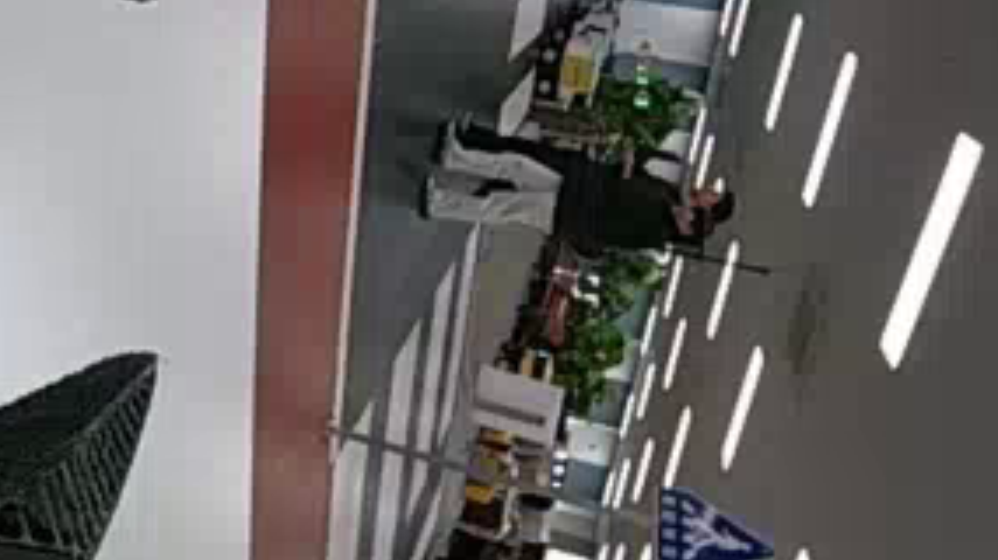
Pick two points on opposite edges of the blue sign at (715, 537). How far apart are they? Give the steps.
Physical size ~ 48.0 cm
Opposite edges: (653, 529), (767, 545)
Size in pixels = sqrt((767 - 653)**2 + (545 - 529)**2) = 115 px
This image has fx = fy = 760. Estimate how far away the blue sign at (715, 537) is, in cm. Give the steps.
Distance = focal length * physical size / size in pixels = 760 * 48.0 / 115 = 317.2 cm
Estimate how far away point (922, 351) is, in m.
3.727
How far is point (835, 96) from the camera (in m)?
5.973
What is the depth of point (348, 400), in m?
3.930
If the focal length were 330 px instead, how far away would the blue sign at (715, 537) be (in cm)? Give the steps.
Distance = focal length * physical size / size in pixels = 330 * 48.0 / 115 = 137.7 cm
